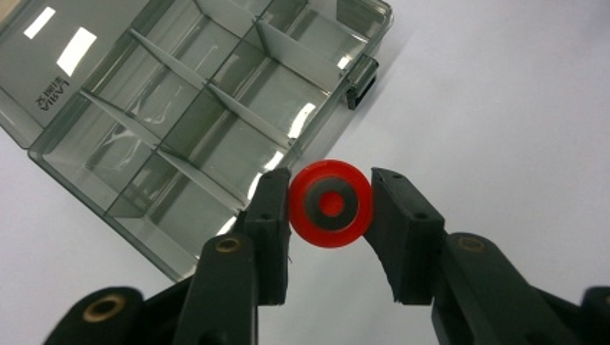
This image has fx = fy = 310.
Input: For this image, is the camera closer to point column 215, row 49 or not, when compared with the small round disc at column 331, row 203?
A) Yes B) No
Output: B)
Input: At what distance from the camera does point column 515, row 63 appear?
A) 10 cm B) 21 cm
Output: B)
Input: From this vantage point, how far off is point column 98, row 163?
A) 43 cm B) 82 cm C) 22 cm D) 157 cm
Output: C)
Input: Looking at this photo, what's the depth of point column 535, row 283?
A) 27 cm B) 13 cm C) 39 cm D) 19 cm
Output: D)
